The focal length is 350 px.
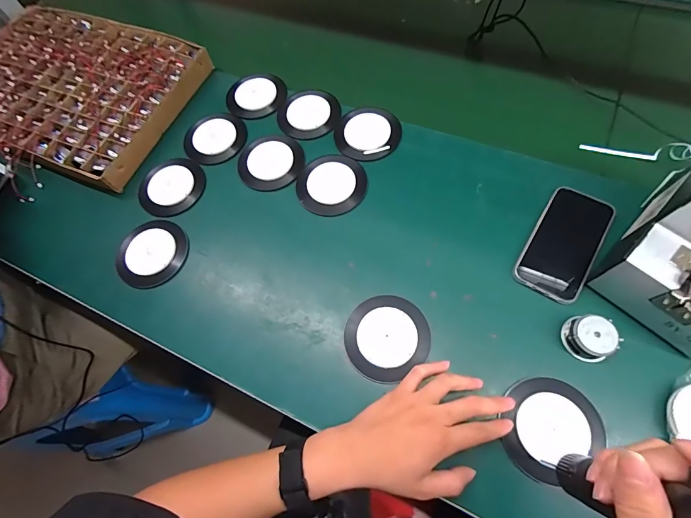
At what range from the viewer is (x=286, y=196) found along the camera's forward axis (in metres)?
0.507

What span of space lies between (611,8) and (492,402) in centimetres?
68.2

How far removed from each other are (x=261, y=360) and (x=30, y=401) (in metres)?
0.492

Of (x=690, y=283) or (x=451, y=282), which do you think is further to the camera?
(x=451, y=282)

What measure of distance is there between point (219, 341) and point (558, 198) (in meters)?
0.474

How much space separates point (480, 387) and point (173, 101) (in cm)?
61.7

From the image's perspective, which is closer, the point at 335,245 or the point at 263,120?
the point at 335,245

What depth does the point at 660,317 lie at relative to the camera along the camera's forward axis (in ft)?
1.212

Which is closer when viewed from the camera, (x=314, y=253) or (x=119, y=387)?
(x=314, y=253)

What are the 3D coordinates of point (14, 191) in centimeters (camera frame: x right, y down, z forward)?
(-50.5, -10.3, 53.6)

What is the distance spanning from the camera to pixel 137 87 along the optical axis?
580 millimetres

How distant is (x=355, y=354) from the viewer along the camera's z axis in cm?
41.0

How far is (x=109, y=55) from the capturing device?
0.616 m

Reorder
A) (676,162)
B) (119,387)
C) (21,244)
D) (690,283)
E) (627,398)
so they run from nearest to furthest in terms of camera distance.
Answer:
(690,283) → (627,398) → (676,162) → (21,244) → (119,387)

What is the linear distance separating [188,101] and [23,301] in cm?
47.5

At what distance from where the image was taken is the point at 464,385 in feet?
1.214

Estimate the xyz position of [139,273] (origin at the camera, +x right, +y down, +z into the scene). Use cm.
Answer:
(-28.0, 1.9, 47.8)

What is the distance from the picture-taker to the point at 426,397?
0.359m

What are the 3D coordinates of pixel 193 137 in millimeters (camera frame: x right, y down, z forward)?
(-242, -194, 558)

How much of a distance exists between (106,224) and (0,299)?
0.249 m

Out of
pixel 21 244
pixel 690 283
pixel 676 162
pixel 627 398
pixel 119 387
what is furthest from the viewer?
pixel 119 387

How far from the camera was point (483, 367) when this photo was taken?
15.60 inches

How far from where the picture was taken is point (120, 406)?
0.793m
